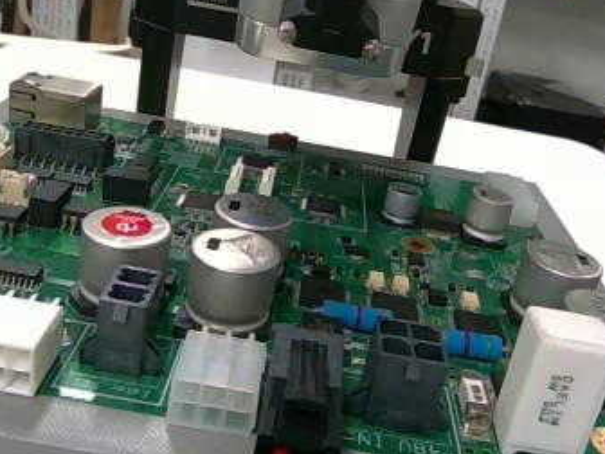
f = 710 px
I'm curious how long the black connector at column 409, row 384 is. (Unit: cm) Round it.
About 2cm.

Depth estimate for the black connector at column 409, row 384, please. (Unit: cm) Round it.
About 12cm.

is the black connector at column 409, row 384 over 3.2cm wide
No.

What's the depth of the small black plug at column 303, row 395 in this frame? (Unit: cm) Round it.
About 11cm.

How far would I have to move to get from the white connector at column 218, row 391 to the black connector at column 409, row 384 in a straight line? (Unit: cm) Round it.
About 3cm.

